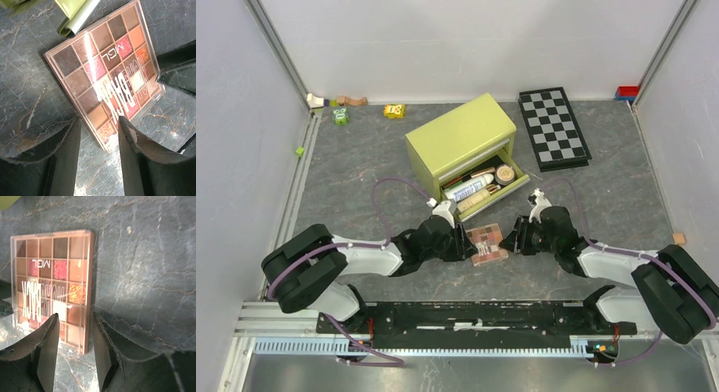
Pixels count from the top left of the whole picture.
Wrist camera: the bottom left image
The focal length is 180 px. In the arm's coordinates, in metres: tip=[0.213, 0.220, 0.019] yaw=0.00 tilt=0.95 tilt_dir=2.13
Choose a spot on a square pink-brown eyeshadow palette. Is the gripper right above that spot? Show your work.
Square pink-brown eyeshadow palette: pixel (51, 280)
Going straight down, the gripper lands at: (82, 315)
Gap right in the image ≈ -0.035 m
Gap up in the image ≈ 0.030 m
Image right, in the arm's axes = (cos(yaw), sin(yaw)) = (cos(0.00), sin(0.00)) = (1.000, 0.000)
Image up, in the arm's axes = (-sin(yaw), cos(yaw)) = (0.000, 1.000)
Move = gap right · image right + gap up · image up = -0.035 · (1.000, 0.000) + 0.030 · (0.000, 1.000) = (-0.035, 0.030) m
Target = tip + move = (0.213, 0.220) + (-0.035, 0.030) = (0.178, 0.250) m
Length of the move = √((-0.035)² + 0.030²) = 0.046 m
Lined up (within 0.02 m)? 0.046 ≥ 0.02, so no
